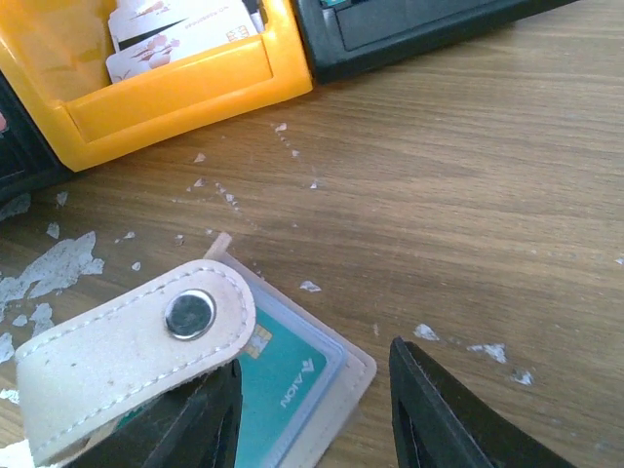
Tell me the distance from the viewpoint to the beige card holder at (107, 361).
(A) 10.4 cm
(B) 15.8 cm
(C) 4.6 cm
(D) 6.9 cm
(D)
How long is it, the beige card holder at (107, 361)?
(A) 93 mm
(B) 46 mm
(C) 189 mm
(B)
